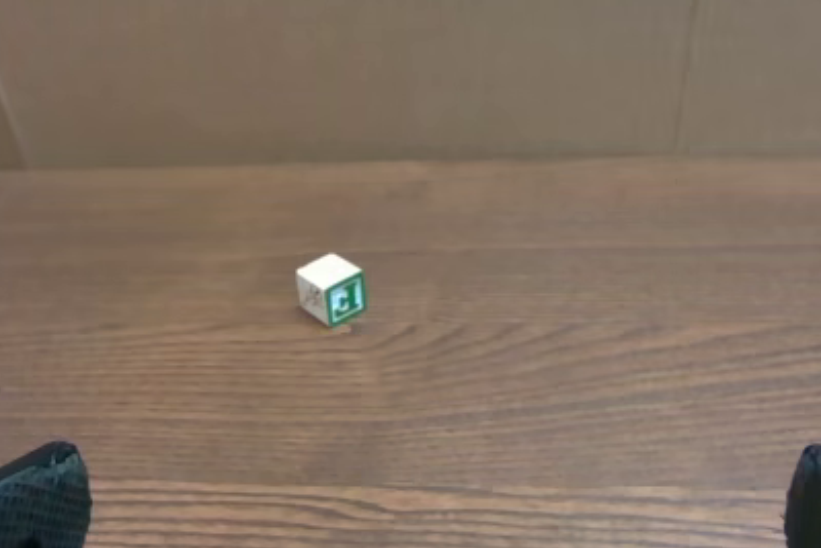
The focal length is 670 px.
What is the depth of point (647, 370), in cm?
35.6
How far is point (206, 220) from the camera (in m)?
0.539
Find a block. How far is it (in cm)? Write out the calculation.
Location: (329, 278)
Endpoints: (301, 305), (361, 275)
Apparent size = √((361 - 301)² + (305 - 275)²) = 67 px
Real size ≈ 4.2 cm
Depth = focal length × real size / apparent size = 670 × 4.2 / 67 = 42.0 cm
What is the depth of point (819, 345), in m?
0.366
